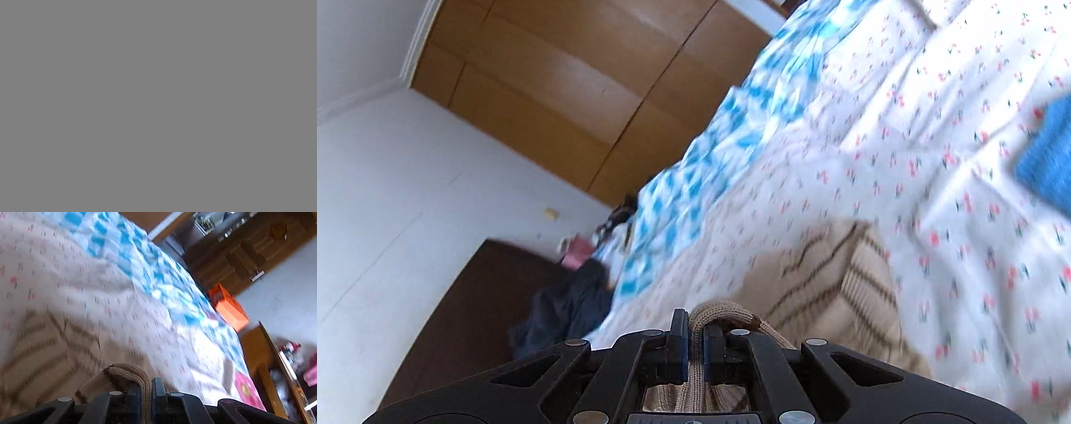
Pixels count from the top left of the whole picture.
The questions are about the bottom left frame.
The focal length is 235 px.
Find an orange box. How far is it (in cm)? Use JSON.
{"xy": [229, 306], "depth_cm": 132.8}
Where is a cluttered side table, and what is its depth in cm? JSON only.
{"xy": [286, 379], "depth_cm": 139.5}
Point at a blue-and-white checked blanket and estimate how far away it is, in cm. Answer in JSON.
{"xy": [94, 212], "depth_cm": 78.7}
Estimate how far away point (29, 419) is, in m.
0.07
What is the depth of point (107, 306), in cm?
48.0
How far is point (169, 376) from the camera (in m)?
0.52
